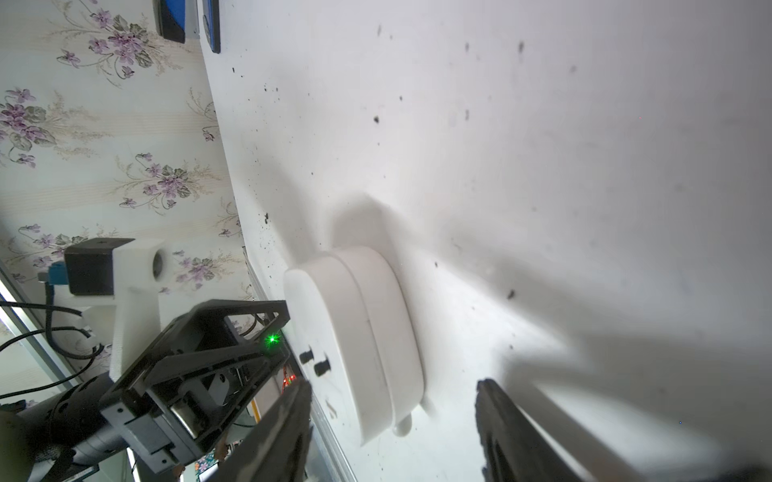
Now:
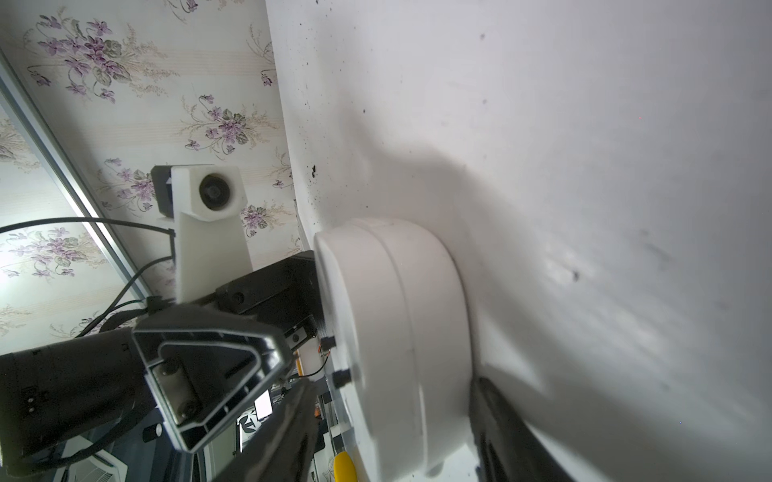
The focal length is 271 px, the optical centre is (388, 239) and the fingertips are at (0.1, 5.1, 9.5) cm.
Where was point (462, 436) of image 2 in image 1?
[417, 396]
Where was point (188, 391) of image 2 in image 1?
[193, 414]
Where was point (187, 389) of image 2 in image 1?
[192, 413]
